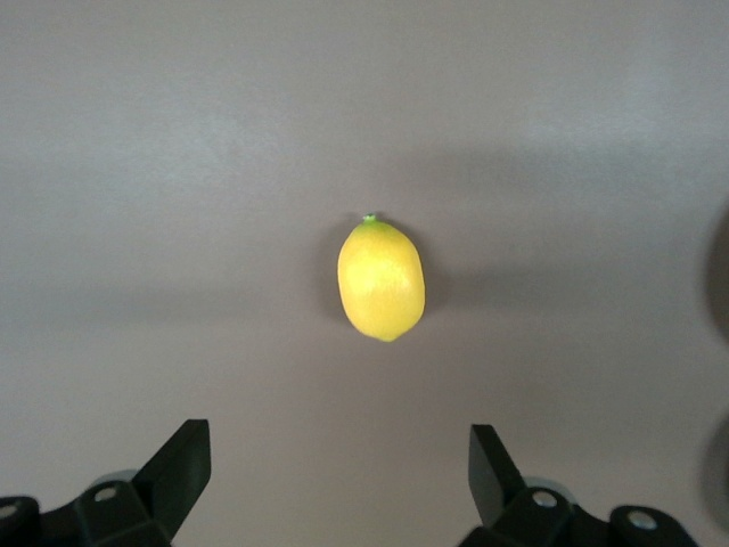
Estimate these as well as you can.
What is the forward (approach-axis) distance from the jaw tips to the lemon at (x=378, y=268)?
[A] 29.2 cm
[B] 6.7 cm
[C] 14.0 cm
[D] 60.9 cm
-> [C] 14.0 cm
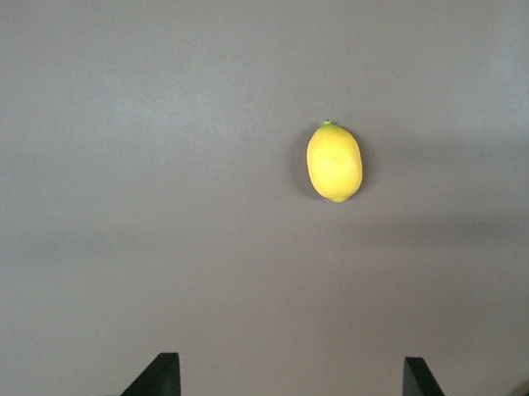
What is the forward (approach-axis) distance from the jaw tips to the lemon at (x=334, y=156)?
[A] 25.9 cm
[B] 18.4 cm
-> [A] 25.9 cm
